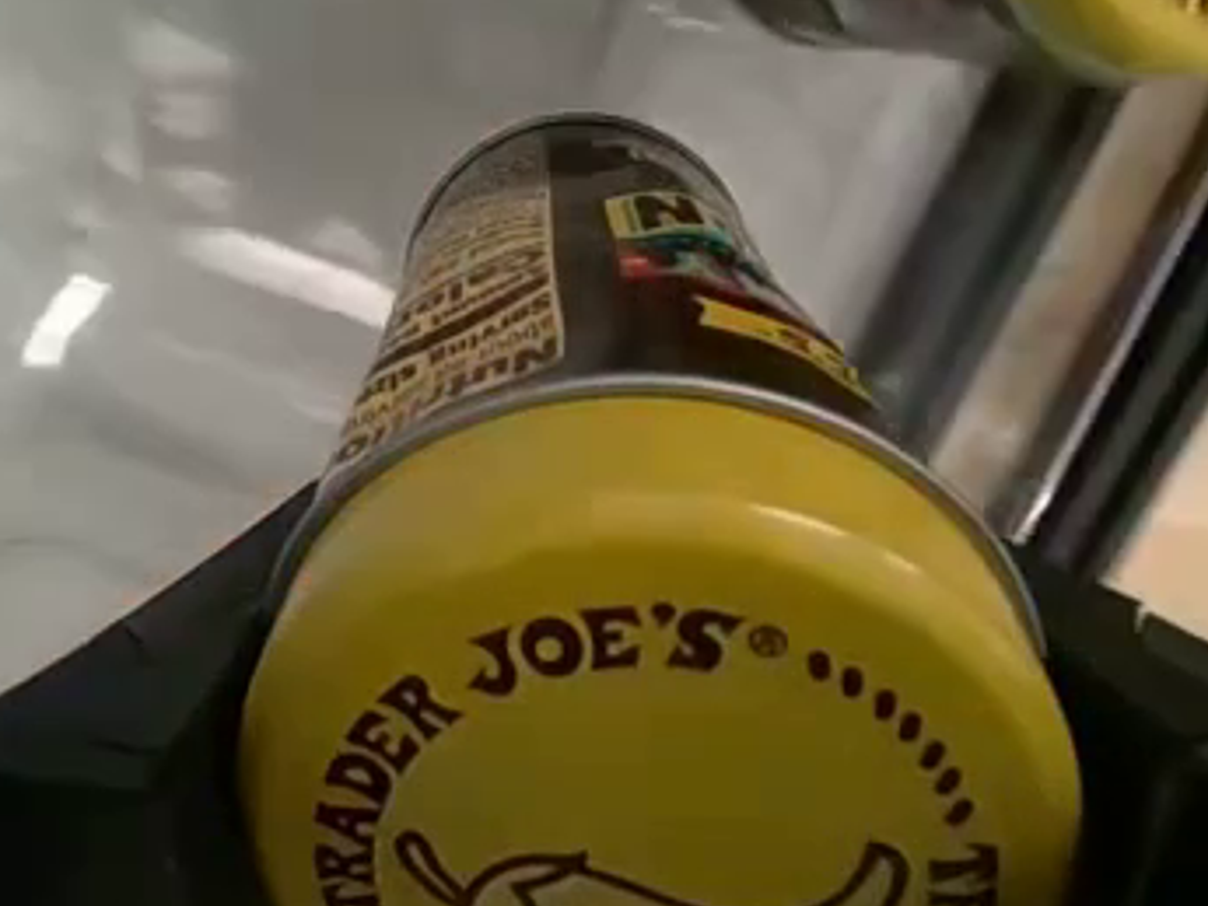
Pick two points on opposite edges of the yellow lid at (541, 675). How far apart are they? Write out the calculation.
Physical size ≈ 4.4 cm
Edge pixels: (257, 675), (1041, 675)
Apparent size = 1041 − 257 = 784 px
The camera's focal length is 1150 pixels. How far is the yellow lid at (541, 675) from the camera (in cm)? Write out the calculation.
Distance from the camera = focal length × physical size / apparent size = 1150 × 4.4 / 784 = 6.5 cm
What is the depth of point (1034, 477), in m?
0.259
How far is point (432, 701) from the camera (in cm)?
6.4
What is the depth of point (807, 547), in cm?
6.1
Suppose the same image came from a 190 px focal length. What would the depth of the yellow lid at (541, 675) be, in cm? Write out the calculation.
Distance from the camera = focal length × physical size / apparent size = 190 × 4.4 / 784 = 1.1 cm
